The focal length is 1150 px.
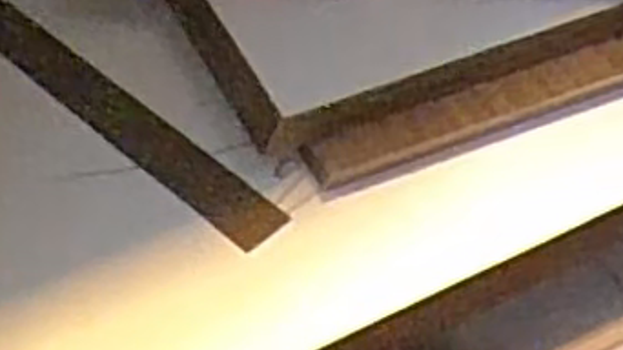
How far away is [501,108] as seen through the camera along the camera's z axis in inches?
21.15

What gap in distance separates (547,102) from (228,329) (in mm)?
185

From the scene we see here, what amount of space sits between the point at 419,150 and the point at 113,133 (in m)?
0.15

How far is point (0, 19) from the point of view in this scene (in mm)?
608

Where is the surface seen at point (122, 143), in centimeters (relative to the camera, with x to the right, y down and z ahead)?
(-9.0, -1.5, 54.8)

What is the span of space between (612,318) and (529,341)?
0.161 ft

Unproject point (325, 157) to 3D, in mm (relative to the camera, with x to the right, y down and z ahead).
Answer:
(6, -8, 520)

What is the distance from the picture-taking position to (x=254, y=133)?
532 mm

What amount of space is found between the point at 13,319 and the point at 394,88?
0.20 m

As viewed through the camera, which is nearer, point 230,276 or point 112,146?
point 230,276

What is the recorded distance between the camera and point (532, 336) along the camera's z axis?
25.14 inches

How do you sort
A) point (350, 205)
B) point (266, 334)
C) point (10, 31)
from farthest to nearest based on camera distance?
point (10, 31) > point (350, 205) > point (266, 334)

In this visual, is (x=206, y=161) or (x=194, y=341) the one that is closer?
(x=194, y=341)

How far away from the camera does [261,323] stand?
0.47m

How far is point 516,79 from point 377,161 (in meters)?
0.07

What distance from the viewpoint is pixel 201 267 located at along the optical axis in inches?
19.81

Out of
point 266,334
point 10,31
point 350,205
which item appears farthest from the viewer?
point 10,31

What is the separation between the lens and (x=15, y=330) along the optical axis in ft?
1.58

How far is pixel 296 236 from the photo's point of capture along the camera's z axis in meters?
0.51

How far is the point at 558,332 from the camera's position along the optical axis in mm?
643

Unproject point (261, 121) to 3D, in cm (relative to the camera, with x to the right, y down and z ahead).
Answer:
(-2.3, -2.5, 53.2)
